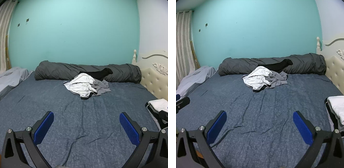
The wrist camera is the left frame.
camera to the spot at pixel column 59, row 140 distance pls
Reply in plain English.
Somewhere near 37.4 cm.
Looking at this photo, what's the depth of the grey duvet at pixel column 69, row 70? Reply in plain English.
Roughly 113.5 cm.
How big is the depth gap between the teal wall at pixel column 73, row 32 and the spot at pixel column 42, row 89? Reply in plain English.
The teal wall at pixel column 73, row 32 is 24.5 cm farther back.
